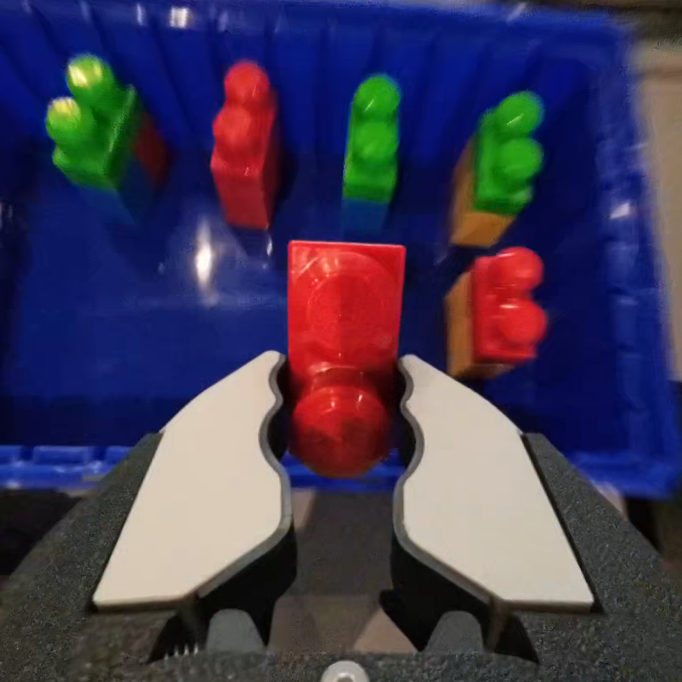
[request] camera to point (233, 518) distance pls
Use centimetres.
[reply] 7.1 cm.
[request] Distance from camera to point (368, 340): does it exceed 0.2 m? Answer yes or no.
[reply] No.
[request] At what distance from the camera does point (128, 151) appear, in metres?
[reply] 0.296 m.
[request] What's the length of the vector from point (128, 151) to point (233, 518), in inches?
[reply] 11.6 in.
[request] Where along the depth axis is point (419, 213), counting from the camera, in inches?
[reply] 13.7 in.
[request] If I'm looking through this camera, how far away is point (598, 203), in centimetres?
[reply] 25.8 cm.
